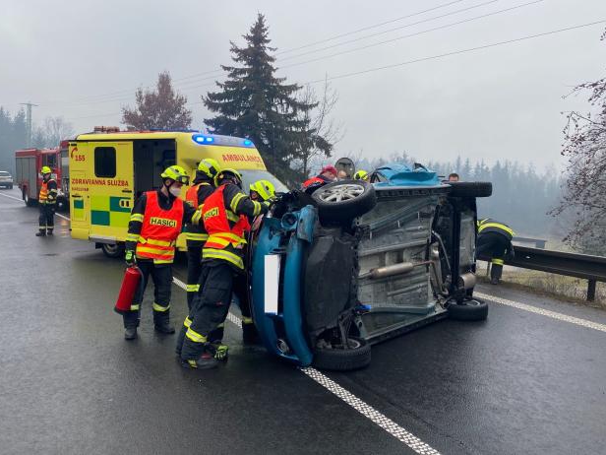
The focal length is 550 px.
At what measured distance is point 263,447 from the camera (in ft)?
11.7

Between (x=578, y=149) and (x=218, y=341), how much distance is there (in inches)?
458

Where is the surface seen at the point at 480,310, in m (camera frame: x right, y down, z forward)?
(2.13, 1.00, 6.68)

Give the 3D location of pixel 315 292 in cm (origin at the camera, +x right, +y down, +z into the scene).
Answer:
(10, 55, 470)

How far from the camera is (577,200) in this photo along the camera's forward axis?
13.7m

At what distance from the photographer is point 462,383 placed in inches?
188

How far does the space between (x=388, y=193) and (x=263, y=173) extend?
5847 mm

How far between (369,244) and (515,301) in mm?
3360

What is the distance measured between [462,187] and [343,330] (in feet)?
8.90

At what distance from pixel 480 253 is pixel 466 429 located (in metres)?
5.80

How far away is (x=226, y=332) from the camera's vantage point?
6.23 meters

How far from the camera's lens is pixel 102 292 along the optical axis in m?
8.15

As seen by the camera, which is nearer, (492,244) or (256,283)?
(256,283)

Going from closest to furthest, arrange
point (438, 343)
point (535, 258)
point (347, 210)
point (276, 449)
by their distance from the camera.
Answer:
point (276, 449), point (347, 210), point (438, 343), point (535, 258)

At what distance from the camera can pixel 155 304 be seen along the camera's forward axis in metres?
6.14

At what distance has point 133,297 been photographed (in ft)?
19.0

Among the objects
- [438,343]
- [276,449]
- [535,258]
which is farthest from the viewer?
[535,258]

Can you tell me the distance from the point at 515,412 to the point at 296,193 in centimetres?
253

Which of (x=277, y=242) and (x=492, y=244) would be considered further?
(x=492, y=244)

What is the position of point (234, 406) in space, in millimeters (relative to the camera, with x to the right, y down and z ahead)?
(-528, 1378, 4211)

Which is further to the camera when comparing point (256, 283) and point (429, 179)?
point (429, 179)

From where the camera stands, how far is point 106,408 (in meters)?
4.14

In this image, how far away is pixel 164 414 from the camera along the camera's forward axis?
13.3 ft
